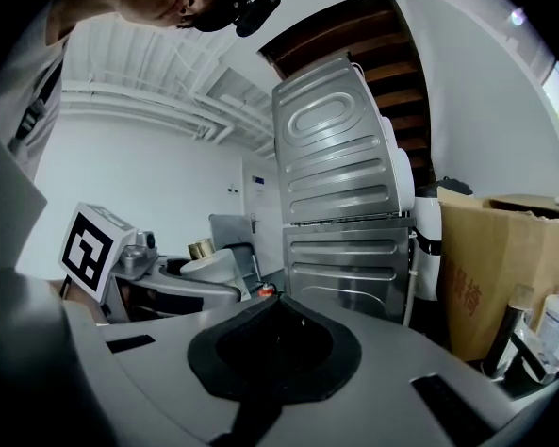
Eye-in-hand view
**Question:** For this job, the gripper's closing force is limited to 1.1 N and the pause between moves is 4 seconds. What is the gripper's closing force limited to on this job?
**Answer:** 1.1 N

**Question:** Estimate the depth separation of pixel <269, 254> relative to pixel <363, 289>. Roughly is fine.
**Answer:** around 2.06 m

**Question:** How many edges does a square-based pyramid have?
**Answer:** A square-based pyramid has eight edges.

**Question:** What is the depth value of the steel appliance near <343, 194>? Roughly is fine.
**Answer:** around 0.48 m

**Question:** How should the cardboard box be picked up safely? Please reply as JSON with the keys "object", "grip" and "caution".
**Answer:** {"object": "cardboard box", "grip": "support it from underneath with both hands", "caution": "keep it upright and check what is inside before lifting"}

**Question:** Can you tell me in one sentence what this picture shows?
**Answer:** A fisheye view from a grey surface shows stacked metal-backed appliances, a cardboard box, a cube with a black-and-white marker, and part of a person leaning in at the top left.

